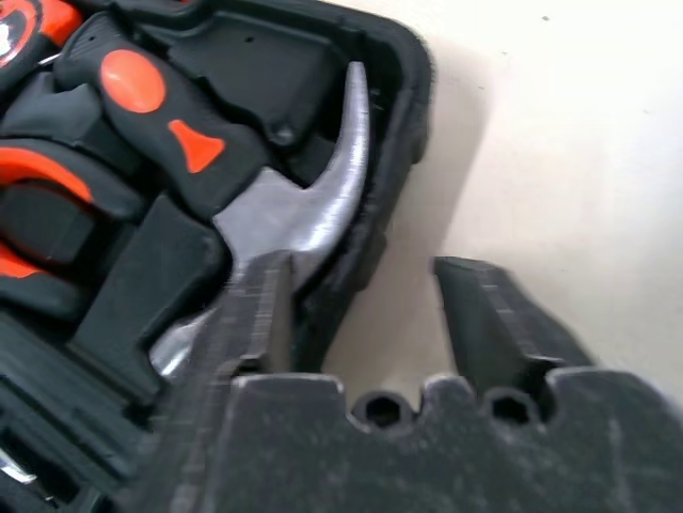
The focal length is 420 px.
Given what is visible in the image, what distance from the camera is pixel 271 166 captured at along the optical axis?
0.125 metres

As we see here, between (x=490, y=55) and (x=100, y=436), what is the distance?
154mm

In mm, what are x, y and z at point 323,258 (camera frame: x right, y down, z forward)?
(-4, 2, 113)

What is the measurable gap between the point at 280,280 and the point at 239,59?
0.295 ft

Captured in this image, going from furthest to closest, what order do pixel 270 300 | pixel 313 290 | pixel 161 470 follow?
1. pixel 313 290
2. pixel 270 300
3. pixel 161 470

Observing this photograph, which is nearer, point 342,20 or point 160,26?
point 342,20

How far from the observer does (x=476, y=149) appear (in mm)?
123

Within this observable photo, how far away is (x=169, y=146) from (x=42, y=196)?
0.048 metres

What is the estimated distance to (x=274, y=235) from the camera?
0.380ft

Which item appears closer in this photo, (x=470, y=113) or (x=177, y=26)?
(x=470, y=113)

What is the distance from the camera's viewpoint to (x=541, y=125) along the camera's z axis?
121 millimetres

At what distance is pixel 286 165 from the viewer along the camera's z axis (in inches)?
5.10

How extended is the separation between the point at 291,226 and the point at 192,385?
0.061m

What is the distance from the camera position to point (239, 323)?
0.227 feet

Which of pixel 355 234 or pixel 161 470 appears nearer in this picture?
pixel 161 470

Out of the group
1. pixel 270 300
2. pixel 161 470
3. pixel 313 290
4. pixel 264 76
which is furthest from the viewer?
pixel 264 76

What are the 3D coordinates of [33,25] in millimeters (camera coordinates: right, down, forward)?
(-122, -90, 168)

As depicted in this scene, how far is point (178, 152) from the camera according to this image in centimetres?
13.1

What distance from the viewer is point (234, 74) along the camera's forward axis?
137 mm

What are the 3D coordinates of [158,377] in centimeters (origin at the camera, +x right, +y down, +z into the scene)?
(-4.9, 3.4, 11.4)

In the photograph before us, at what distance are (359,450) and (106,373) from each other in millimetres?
100

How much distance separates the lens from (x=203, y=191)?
0.411ft

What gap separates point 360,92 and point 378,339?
7.2 centimetres
